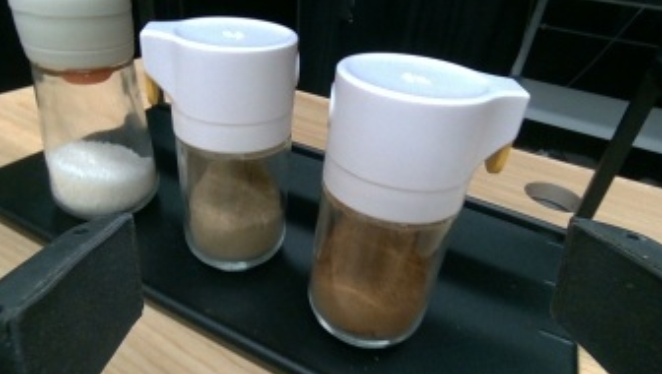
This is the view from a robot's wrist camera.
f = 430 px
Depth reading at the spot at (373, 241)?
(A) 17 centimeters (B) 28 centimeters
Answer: A
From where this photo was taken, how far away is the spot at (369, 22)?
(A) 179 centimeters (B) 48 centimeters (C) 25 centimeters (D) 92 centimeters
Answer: A
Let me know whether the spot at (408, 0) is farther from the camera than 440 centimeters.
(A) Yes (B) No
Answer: B
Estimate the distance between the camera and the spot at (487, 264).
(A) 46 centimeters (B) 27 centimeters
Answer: B
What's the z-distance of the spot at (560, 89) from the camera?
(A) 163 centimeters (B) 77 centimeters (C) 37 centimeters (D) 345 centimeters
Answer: A
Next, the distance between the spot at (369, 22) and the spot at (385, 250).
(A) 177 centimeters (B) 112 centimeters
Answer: A
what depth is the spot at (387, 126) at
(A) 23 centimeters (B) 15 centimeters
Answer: B
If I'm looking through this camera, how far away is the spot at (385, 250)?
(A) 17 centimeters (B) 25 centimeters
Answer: A
